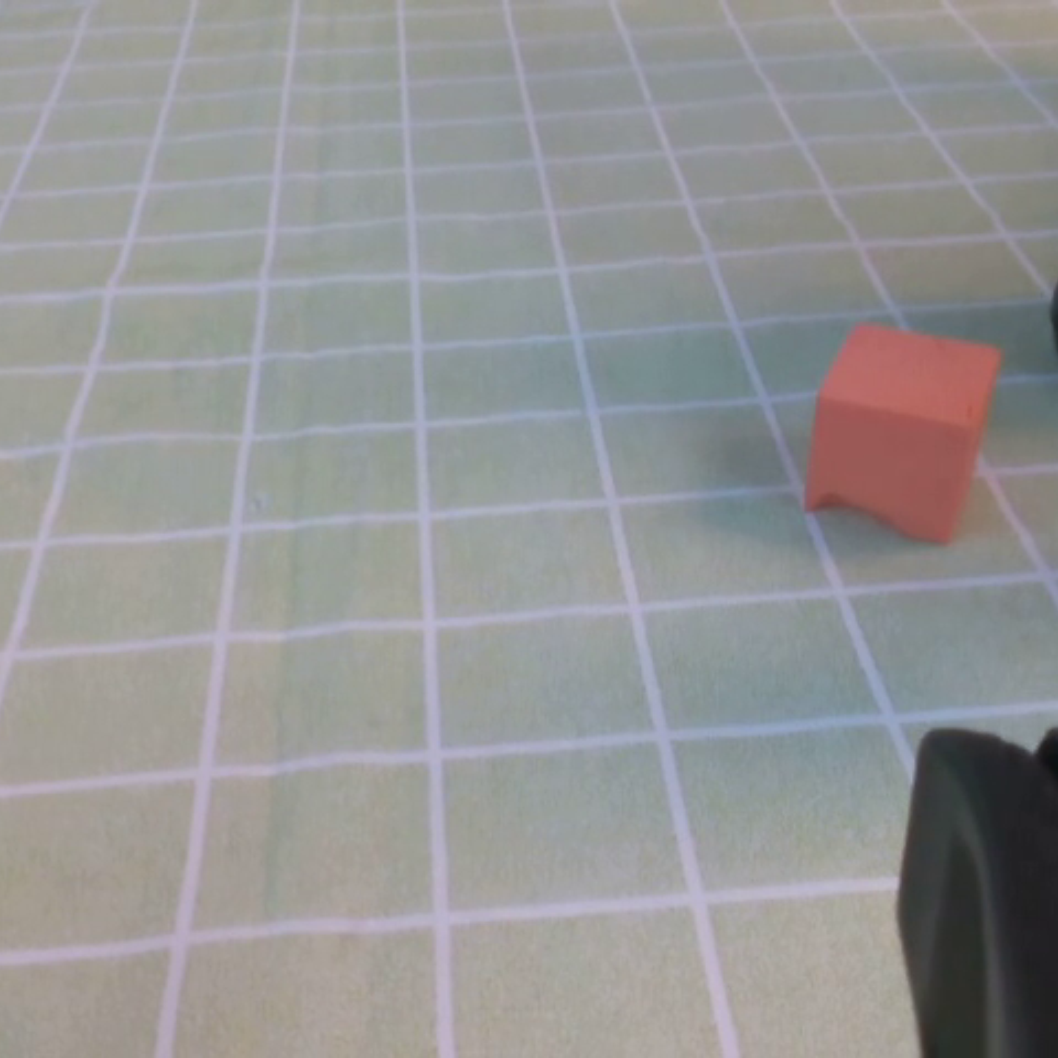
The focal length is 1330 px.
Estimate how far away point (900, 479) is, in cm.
31.3
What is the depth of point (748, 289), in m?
0.412
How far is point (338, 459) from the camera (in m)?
0.356
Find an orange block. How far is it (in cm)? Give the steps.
Location: (904, 397)
Endpoints: (875, 516), (920, 336)
Span in pixels = √((920 - 875)² + (516 - 336)²) = 186 px
True span ≈ 4.5 cm
Distance = focal length · true span / span in pixels = 1330 · 4.5 / 186 = 32.2 cm
